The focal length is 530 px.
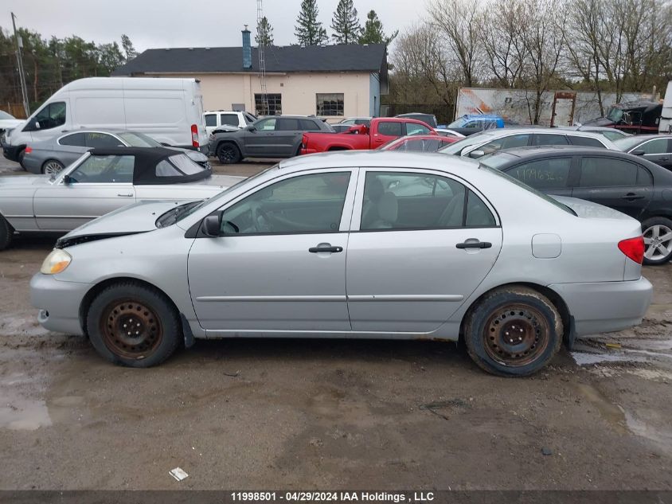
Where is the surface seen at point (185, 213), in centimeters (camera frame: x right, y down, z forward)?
(-122, -31, 433)

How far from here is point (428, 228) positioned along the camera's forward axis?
151 inches

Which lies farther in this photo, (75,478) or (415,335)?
(415,335)

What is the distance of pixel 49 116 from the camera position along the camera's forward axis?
14709 millimetres

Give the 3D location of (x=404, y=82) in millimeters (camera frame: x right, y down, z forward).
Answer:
(5557, -13838, 43464)

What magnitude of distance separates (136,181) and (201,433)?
456 cm

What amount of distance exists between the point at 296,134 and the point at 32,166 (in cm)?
796

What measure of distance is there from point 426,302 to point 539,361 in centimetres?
96

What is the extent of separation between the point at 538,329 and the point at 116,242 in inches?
125

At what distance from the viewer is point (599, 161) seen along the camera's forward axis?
22.3 feet

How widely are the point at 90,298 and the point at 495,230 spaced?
10.0ft

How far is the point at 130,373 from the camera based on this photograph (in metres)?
4.06

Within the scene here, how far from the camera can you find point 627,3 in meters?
29.6

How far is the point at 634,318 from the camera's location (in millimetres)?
3938

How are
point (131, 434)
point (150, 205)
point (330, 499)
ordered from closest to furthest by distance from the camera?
1. point (330, 499)
2. point (131, 434)
3. point (150, 205)

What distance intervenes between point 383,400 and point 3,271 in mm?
5338

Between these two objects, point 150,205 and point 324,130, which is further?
point 324,130

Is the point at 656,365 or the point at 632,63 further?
the point at 632,63

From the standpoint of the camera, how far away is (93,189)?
696 centimetres

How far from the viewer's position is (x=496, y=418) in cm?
348

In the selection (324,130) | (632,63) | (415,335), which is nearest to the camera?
(415,335)

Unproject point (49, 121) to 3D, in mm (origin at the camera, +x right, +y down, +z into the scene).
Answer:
(-7916, -3612, 14741)

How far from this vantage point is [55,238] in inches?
313
